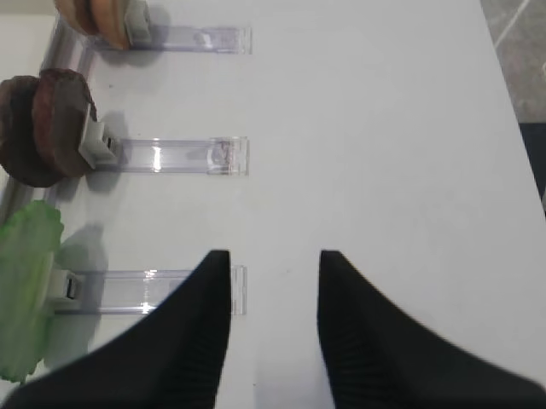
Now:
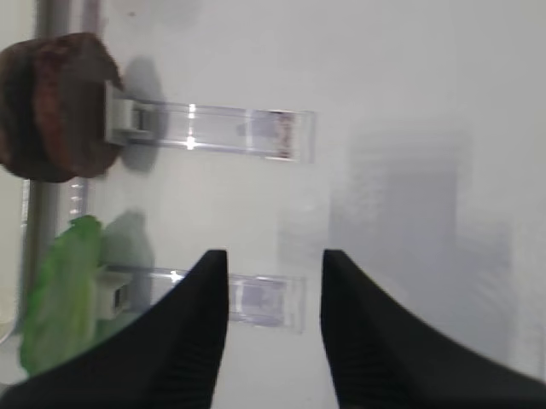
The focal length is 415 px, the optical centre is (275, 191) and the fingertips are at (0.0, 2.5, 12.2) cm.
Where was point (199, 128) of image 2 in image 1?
[156, 156]
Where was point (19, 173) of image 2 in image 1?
[5, 162]
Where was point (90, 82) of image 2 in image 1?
[75, 108]
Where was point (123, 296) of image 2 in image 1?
[75, 291]
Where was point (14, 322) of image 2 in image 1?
out of view
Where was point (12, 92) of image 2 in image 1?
[16, 100]
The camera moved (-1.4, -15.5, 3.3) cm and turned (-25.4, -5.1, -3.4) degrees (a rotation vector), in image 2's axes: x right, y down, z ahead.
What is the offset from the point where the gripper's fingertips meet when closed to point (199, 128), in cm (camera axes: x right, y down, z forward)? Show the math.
Match in image 1: (156, 156)
Lens distortion: small
Without the rotation = (156, 156) rotated by (25.4, 5.1, 3.4) degrees = (189, -55)
Parallax in y = -55 - 128 = -183 px
Pixels from centre = -55 - 191 = -246 px
Depth = (focal length × move down - pixels from centre × move ahead) / parallax = (415 × (-15.5) - (-246) × 3.3) / (-183) = (-6432.5 - (-811.8)) / (-183) = -5620.7 / (-183) = 30.7 cm
Right of the camera = (x - centre x) × depth / focal length = (199 - 275) × 30.7 / 415 = -5.6 cm
Down from the camera = (y - centre y) × depth / focal length = (128 - 191) × 30.7 / 415 = -4.7 cm
Offset = (right, down, depth) - fingertips = (-5.6, -4.7, 30.7) - (0.0, 2.5, 12.2) = (-5.6, -7.2, 18.5) cm
Would the fingertips close on that exact spot? no
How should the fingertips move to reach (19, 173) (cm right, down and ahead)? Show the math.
Match in image 1: (5, 162)
Lens distortion: small
Without the rotation = (5, 162) rotated by (25.4, 5.1, 3.4) degrees = (28, -53)
Parallax in y = -53 - 173 = -226 px
Pixels from centre = -53 - 191 = -244 px
Depth = (focal length × move down - pixels from centre × move ahead) / parallax = (415 × (-15.5) - (-244) × 3.3) / (-226) = (-6432.5 - (-805.2)) / (-226) = -5627.3 / (-226) = 24.9 cm
Right of the camera ≈ -15.2 cm
Down from the camera ≈ -1.1 cm
Offset = (right, down, depth) - fingertips = (-15.2, -1.1, 24.9) - (0.0, 2.5, 12.2) = (-15.2, -3.6, 12.7) cm
Would the fingertips close on that exact spot? no
